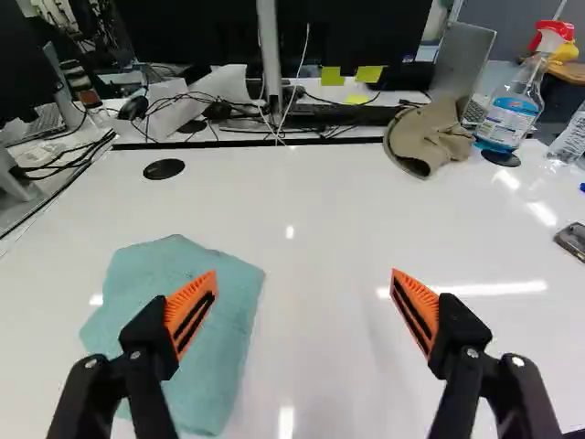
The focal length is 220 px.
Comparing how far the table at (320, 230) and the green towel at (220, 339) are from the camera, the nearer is the green towel.
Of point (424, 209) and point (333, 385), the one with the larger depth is point (424, 209).
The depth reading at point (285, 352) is 9.7in.
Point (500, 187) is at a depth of 18.2in.
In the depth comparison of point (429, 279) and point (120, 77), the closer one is point (429, 279).
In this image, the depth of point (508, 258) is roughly 13.3in.
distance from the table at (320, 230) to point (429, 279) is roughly 7.0in
